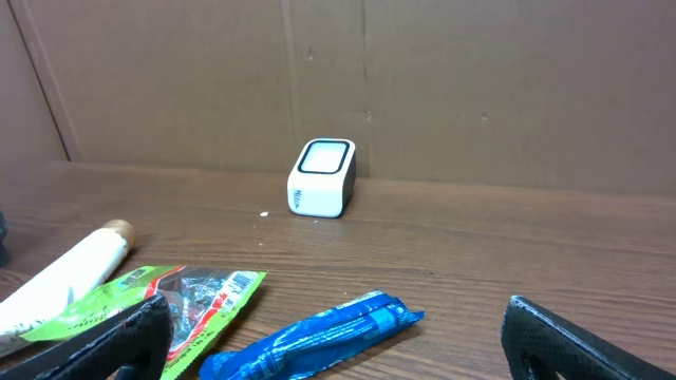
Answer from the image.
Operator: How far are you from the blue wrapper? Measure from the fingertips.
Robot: Approx. 199 millimetres
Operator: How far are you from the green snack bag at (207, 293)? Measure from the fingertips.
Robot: Approx. 293 millimetres
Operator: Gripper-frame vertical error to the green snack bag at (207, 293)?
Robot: 171 millimetres down
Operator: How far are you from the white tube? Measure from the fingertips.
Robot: Approx. 419 millimetres
